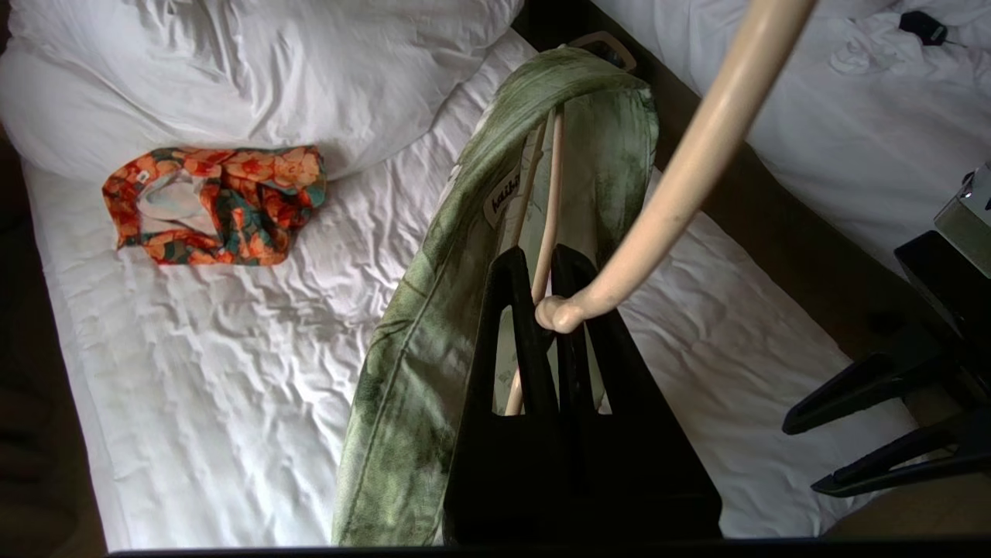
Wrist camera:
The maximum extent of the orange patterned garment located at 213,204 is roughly 0.45 metres.
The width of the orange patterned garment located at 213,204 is 0.23 metres.
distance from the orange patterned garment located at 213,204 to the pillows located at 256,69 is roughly 0.27 metres
